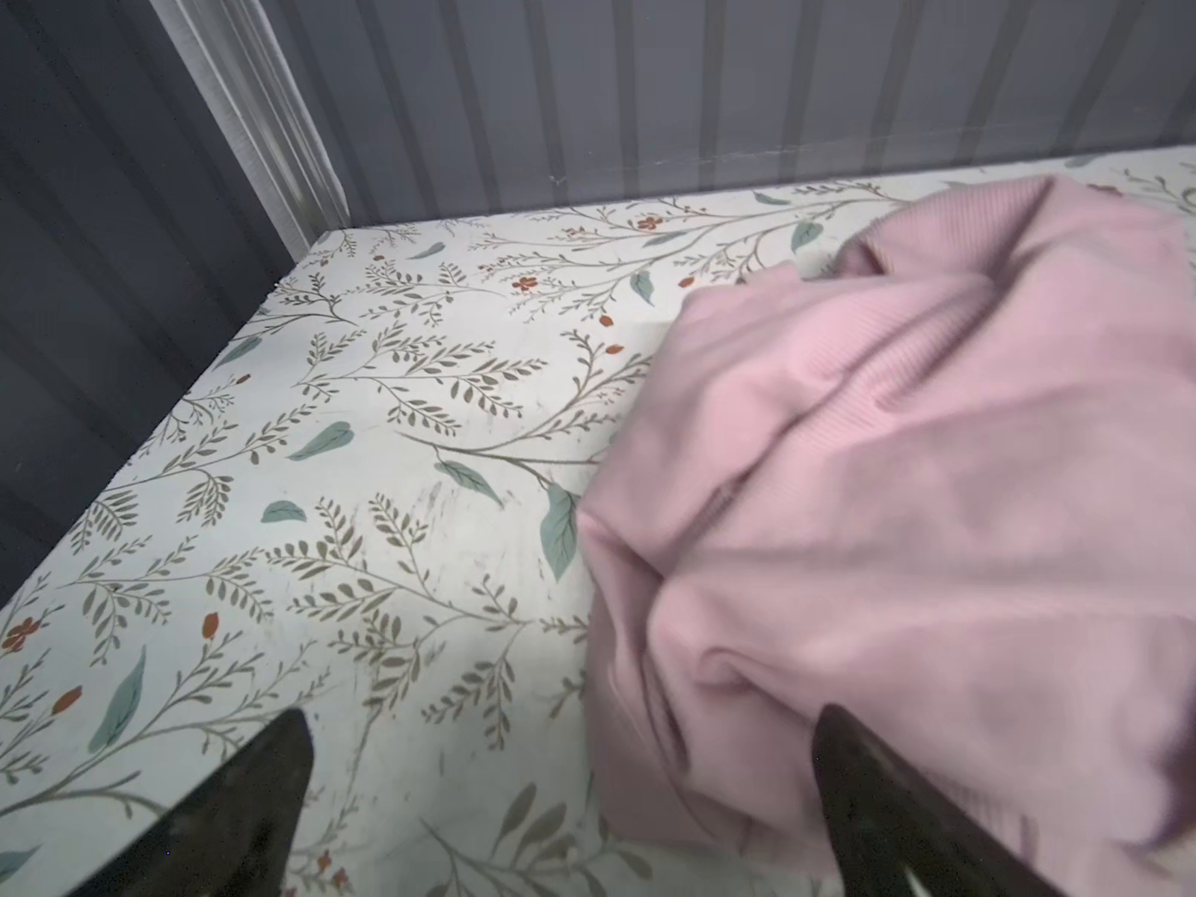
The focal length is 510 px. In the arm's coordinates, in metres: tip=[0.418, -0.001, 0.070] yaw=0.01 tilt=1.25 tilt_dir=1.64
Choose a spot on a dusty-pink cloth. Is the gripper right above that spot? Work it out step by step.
Dusty-pink cloth: pixel (931, 502)
Going straight down, the gripper lands at: (592, 810)
Error right in the picture ≈ 0.083 m
Error up in the picture ≈ 0.038 m
Picture right, in the arm's axes = (cos(yaw), sin(yaw)) = (cos(0.01), sin(0.01)) = (1.000, 0.010)
Picture up, in the arm's axes = (-sin(yaw), cos(yaw)) = (-0.010, 1.000)
Move = error right × picture right + error up × picture up = 0.083 × (1.000, 0.010) + 0.038 × (-0.010, 1.000) = (0.083, 0.039) m
New position = tip + move = (0.418, -0.001) + (0.083, 0.039) = (0.501, 0.038) m
Length of the move = √(0.083² + 0.039²) = 0.092 m
Lined up (within 0.02 m)? 0.092 ≥ 0.02, so no
